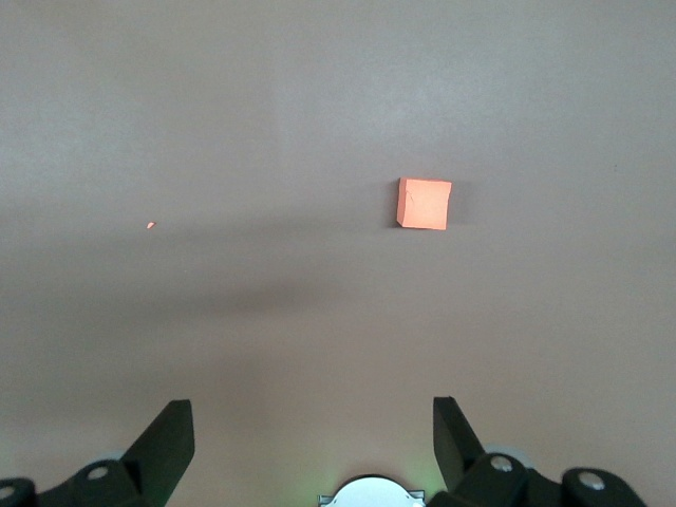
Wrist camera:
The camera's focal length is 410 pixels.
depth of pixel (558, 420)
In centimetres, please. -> The camera is 67.1 centimetres from pixel (558, 420).
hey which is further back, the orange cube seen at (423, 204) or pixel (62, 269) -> Pixel (62, 269), by depth.
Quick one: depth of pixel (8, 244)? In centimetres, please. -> It's about 61.3 centimetres away.
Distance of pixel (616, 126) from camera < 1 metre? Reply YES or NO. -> YES
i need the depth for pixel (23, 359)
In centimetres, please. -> Depth: 66.0 centimetres.
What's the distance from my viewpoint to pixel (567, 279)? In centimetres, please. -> Approximately 61.2 centimetres.
